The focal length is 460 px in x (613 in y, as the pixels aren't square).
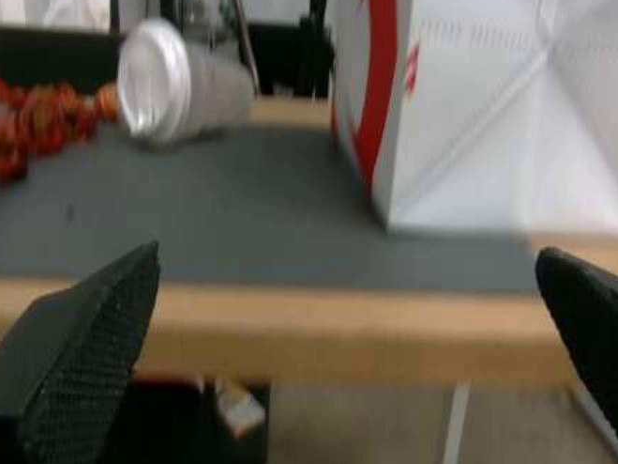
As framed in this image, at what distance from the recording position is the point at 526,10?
26.3 centimetres

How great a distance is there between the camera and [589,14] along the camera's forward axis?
26.5 cm

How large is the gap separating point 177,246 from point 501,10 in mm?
211

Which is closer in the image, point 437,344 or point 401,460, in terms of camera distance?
point 437,344

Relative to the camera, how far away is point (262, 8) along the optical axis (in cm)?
277.2

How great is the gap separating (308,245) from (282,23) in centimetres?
264.5

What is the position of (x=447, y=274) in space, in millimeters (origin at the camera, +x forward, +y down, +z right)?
(239, 17, 73)

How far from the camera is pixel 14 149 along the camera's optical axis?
38.1cm

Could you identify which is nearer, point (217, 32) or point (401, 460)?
point (401, 460)

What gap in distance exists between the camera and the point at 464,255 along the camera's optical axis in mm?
263

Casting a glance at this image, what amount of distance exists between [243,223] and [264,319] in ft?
0.331

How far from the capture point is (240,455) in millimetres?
1166

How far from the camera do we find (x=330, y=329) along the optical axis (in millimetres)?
193

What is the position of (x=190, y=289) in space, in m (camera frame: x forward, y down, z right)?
(0.214, 0.020, -0.056)

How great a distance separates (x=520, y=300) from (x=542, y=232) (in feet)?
0.287

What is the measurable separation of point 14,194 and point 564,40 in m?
0.376

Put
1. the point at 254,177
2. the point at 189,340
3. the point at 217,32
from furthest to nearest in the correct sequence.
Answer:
the point at 217,32 → the point at 254,177 → the point at 189,340

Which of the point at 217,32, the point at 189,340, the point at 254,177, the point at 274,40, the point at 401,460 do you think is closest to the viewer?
the point at 189,340

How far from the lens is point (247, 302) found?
0.207 metres

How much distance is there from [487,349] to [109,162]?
341mm

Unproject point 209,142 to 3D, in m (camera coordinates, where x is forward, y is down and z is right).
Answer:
(0.478, -0.071, -0.105)

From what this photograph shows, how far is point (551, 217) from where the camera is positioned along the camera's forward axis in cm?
29.3

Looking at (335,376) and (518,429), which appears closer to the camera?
(335,376)
